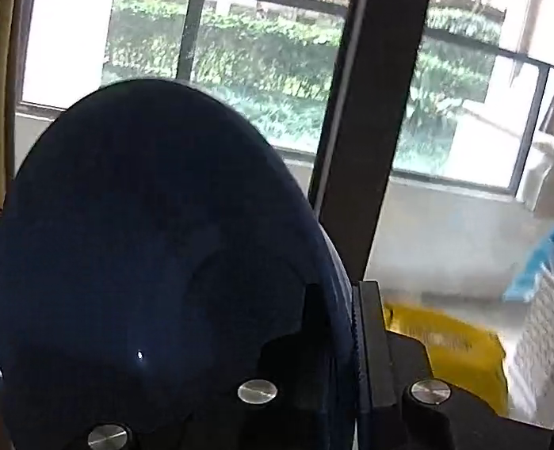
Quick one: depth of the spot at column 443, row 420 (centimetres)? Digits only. 7.3
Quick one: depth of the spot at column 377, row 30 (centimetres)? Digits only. 45.7
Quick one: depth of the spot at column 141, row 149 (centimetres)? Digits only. 16.7
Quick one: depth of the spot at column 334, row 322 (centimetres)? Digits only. 10.5
